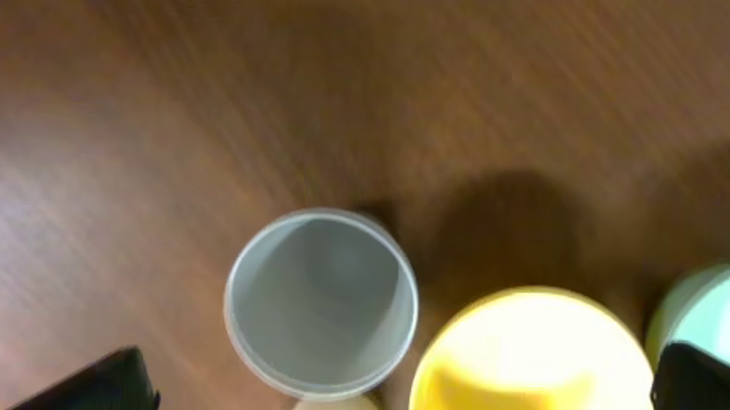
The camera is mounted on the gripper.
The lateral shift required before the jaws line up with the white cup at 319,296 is 0.051 meters to the left.
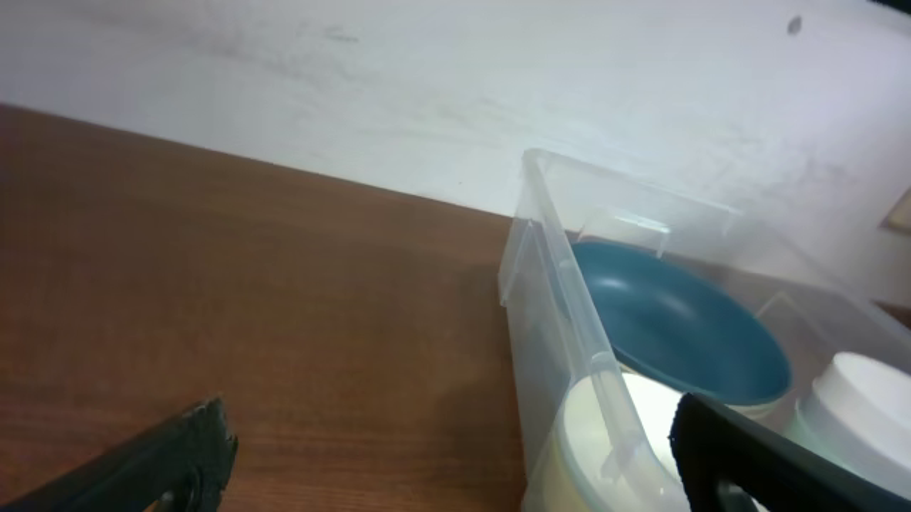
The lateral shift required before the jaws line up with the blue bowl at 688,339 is 0.224 meters to the right.
